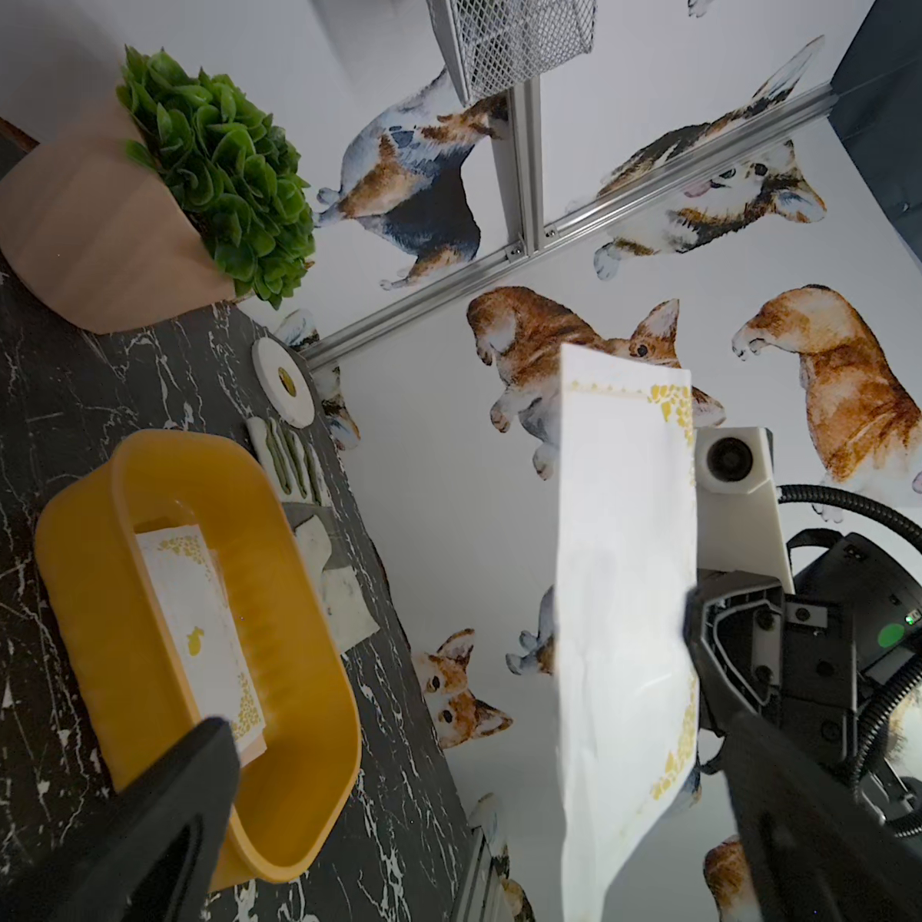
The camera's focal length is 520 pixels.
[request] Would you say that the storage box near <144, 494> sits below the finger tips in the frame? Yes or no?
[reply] no
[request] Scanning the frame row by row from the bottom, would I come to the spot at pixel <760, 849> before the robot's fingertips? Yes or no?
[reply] yes
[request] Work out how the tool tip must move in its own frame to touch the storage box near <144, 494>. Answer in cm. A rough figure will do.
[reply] left by 22 cm, then down by 9 cm, then forward by 23 cm
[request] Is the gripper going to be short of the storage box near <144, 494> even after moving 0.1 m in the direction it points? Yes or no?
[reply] yes
